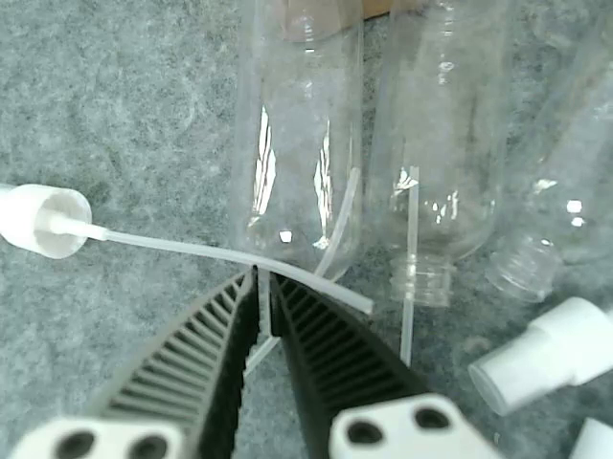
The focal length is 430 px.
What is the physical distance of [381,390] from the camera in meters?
0.084

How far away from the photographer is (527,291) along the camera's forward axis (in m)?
0.151

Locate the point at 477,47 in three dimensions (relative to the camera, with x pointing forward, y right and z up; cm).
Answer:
(16.8, 6.6, 7.2)

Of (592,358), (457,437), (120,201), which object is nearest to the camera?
(457,437)

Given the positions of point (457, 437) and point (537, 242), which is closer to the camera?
point (457, 437)

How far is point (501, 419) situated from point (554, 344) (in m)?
0.031

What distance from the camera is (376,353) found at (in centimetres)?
9.3

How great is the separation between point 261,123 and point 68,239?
0.291 feet

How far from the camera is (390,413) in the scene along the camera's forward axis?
0.240 feet

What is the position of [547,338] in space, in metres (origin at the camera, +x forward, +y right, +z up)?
(0.134, 0.075, -0.033)

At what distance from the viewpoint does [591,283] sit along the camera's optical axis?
151 millimetres

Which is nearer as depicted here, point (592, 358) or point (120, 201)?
point (592, 358)

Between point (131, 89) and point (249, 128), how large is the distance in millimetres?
57

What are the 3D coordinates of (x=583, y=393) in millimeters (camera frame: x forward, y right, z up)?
(144, 93, -54)

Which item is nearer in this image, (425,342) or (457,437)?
(457,437)

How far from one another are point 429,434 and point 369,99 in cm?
13.6

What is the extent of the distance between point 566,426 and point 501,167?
9.1cm

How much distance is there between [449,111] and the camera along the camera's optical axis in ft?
0.538

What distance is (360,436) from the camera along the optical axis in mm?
72

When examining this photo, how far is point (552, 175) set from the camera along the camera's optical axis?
16.0 cm

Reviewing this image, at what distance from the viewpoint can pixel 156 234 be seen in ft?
0.574

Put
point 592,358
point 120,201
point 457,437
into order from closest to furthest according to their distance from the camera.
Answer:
point 457,437 → point 592,358 → point 120,201

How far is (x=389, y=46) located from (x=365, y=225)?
0.240 feet
